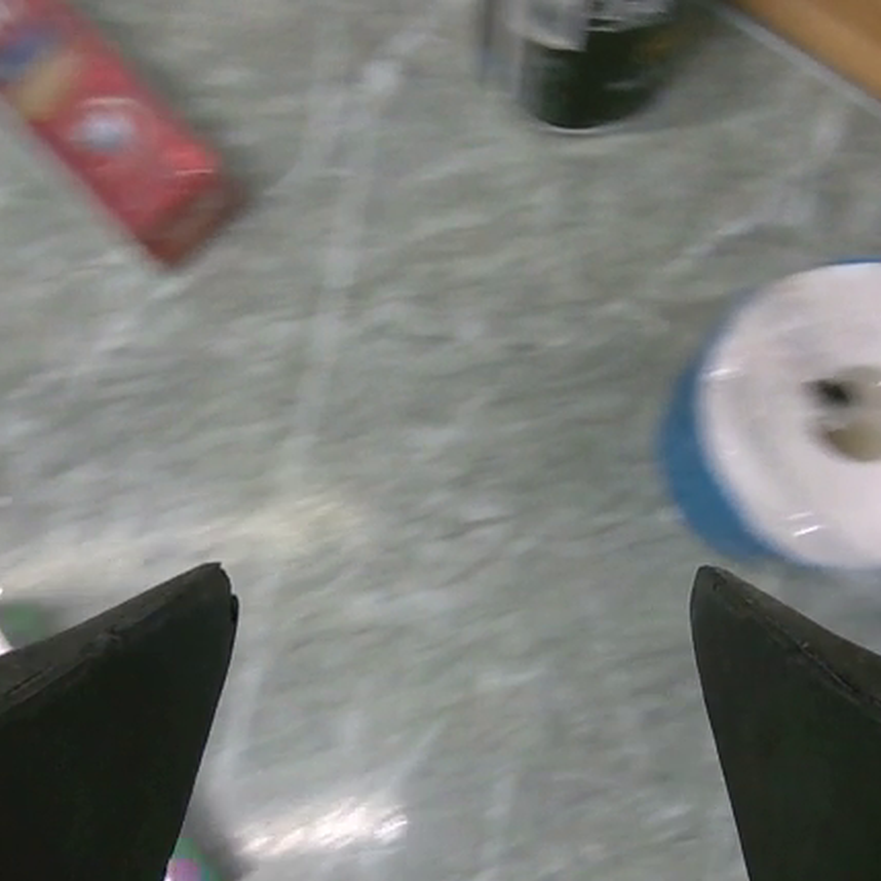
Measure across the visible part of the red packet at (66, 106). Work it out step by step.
True size ~ 5.1 cm
Opposite edges: (37, 136), (117, 56)
Size in the image = sqrt((117 - 37)**2 + (136 - 56)**2) = 113 px
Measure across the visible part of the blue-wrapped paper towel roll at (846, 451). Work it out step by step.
True size ~ 10.4 cm
Opposite edges: (846, 263), (846, 567)
Size in the image = 567 - 263 = 304 px
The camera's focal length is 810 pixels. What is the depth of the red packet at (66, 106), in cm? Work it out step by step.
Depth = focal length * true size / size in the image = 810 * 5.1 / 113 = 36.6 cm
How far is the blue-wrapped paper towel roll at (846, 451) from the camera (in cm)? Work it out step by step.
Depth = focal length * true size / size in the image = 810 * 10.4 / 304 = 27.7 cm
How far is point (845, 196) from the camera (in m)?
0.389
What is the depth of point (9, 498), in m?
0.384
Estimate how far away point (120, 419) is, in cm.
38.7
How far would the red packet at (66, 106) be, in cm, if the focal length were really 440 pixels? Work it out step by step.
Depth = focal length * true size / size in the image = 440 * 5.1 / 113 = 19.9 cm
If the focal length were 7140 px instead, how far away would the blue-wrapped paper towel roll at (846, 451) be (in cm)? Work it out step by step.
Depth = focal length * true size / size in the image = 7140 * 10.4 / 304 = 244.3 cm
